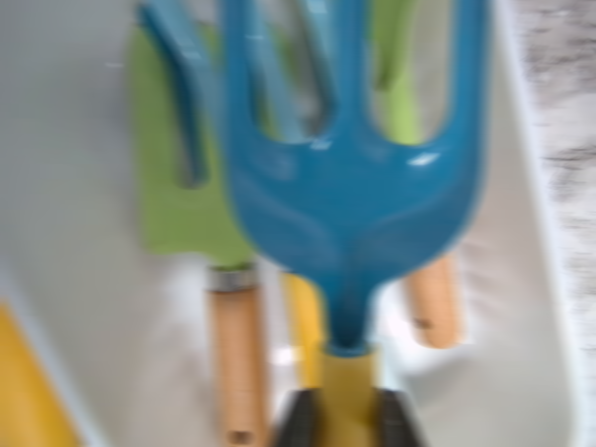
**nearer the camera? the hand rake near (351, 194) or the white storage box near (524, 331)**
the hand rake

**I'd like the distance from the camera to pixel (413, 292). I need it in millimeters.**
about 148 mm

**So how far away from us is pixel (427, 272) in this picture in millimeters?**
about 142 mm

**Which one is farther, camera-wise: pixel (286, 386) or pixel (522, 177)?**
pixel (286, 386)

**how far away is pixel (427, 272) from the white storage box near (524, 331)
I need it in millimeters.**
about 47 mm

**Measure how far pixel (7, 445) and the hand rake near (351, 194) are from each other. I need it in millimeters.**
about 185 mm

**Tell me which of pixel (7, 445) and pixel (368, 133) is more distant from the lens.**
pixel (7, 445)

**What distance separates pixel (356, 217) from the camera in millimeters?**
about 83 mm

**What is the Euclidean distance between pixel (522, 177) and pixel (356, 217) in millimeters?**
about 65 mm

